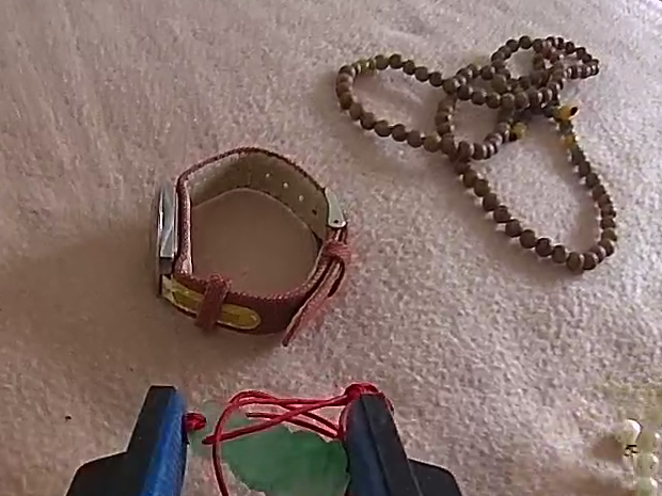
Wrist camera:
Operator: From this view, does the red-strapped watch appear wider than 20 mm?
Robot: Yes.
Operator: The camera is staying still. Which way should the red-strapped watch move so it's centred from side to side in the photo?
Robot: Right.
